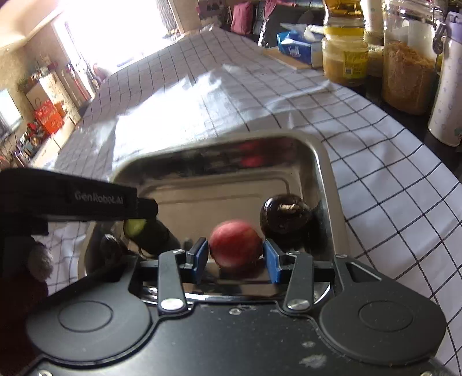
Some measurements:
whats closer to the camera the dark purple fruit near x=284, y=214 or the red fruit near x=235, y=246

The red fruit sits closer.

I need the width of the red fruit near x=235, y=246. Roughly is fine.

About 32 mm.

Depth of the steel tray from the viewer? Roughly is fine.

Its depth is about 176 mm.

